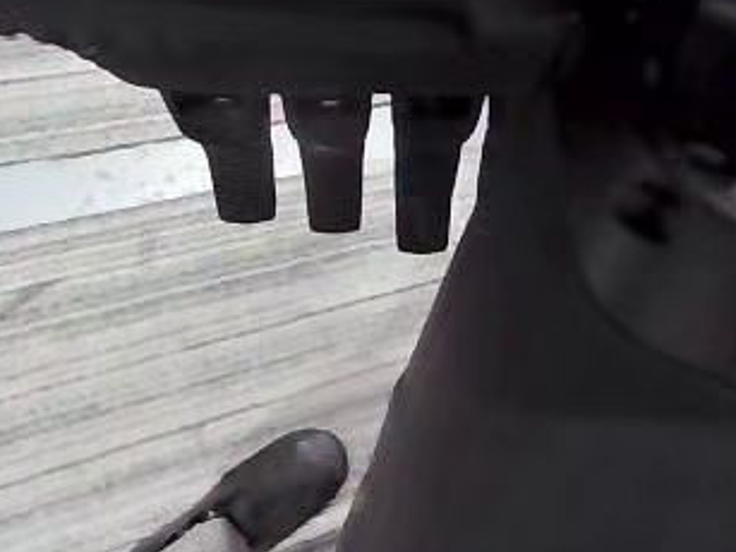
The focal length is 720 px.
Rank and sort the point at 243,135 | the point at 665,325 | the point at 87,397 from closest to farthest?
1. the point at 665,325
2. the point at 243,135
3. the point at 87,397

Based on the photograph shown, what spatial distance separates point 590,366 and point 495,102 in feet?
0.090

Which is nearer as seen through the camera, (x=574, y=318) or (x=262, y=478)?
(x=574, y=318)

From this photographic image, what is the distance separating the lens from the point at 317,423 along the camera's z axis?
0.663 m

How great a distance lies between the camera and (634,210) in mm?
60

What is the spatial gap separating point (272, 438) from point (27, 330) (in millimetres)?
223

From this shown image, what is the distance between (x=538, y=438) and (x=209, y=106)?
68 mm

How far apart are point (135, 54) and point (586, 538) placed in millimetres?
69

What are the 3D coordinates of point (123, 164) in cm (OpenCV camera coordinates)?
(-22.1, -10.2, 66.7)

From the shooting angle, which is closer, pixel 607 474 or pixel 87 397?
pixel 607 474

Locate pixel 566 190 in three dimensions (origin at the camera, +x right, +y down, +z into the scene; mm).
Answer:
(18, -8, 63)

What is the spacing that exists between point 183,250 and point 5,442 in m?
0.209

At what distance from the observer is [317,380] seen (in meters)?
0.671

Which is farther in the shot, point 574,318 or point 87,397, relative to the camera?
point 87,397

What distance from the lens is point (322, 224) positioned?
0.520 ft

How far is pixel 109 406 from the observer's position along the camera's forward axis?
0.621 metres

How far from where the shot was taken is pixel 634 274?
0.204 ft

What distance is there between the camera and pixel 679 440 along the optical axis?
69mm

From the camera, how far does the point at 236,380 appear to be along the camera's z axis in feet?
2.138

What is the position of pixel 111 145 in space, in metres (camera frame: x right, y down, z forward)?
(-0.232, -0.120, 0.668)

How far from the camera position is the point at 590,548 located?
0.263 feet

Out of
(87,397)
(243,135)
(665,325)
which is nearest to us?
(665,325)

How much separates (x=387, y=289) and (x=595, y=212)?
647 millimetres
